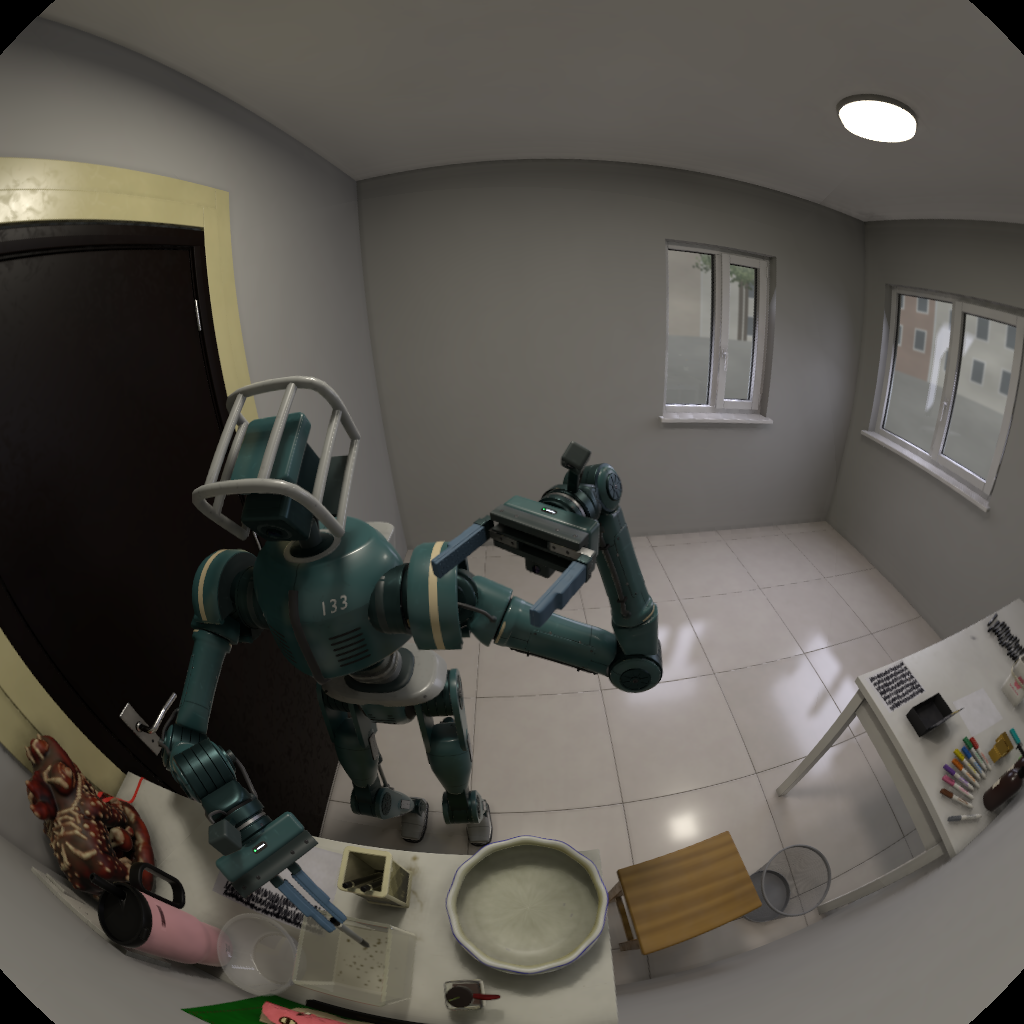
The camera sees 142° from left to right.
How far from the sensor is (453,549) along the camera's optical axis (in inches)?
16.52

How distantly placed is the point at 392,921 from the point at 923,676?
153.2 centimetres

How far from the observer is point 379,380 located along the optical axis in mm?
2442

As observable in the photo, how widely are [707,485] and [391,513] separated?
2.26 m

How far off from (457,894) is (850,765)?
191.1cm

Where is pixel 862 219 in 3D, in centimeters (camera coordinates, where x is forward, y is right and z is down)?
(172.1, 261.8, -218.5)

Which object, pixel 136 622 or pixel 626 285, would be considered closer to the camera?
pixel 136 622

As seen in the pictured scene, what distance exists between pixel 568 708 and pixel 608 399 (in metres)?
1.83

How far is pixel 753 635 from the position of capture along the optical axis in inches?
79.09

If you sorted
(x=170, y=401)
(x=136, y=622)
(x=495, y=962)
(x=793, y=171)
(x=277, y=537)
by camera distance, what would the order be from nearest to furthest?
1. (x=495, y=962)
2. (x=277, y=537)
3. (x=136, y=622)
4. (x=170, y=401)
5. (x=793, y=171)

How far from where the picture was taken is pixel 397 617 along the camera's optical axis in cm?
59.3

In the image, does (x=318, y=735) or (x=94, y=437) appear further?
(x=318, y=735)

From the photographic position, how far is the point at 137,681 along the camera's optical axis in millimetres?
593

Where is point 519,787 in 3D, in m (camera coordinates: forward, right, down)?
(1.416, 0.030, 1.113)

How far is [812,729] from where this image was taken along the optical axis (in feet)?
4.60

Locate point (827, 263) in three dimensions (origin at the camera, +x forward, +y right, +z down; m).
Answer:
(1.970, 2.261, -1.781)

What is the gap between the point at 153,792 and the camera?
1.475ft

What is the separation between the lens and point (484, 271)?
2140 millimetres

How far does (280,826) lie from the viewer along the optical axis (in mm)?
291

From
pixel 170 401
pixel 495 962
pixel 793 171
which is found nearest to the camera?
pixel 495 962

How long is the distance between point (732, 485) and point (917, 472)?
147.6 cm

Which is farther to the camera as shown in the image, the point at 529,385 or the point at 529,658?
the point at 529,385

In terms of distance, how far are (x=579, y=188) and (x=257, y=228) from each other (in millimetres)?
1794
